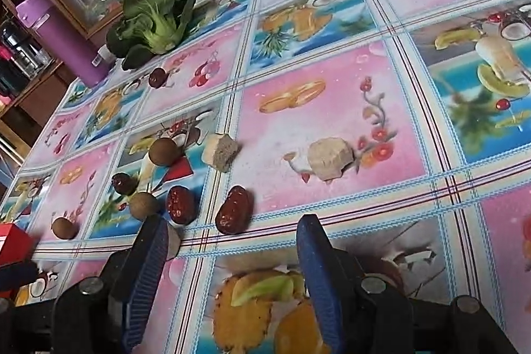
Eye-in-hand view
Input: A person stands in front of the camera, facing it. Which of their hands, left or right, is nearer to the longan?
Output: right
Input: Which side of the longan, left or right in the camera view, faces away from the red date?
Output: left
